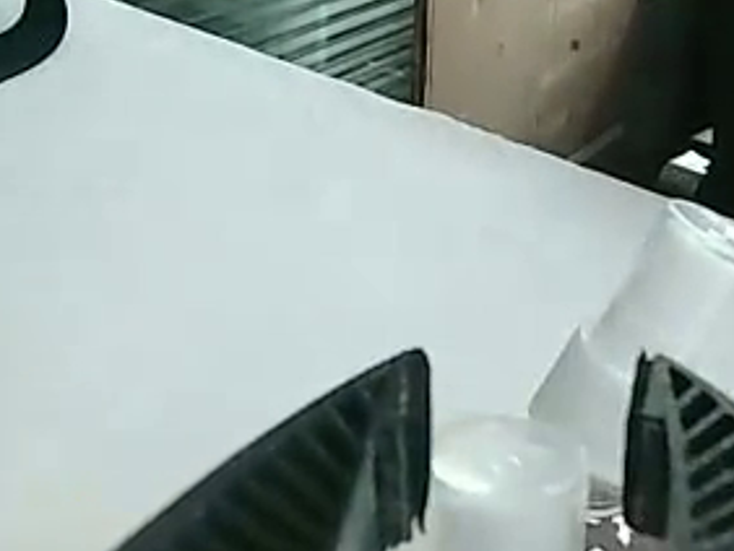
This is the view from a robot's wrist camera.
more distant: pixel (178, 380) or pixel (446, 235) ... Pixel (446, 235)
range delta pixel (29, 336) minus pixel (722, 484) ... 29.4 centimeters
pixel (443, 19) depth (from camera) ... 112.6 centimeters
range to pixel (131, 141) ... 51.4 centimeters
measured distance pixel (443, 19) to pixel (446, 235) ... 70.9 centimeters
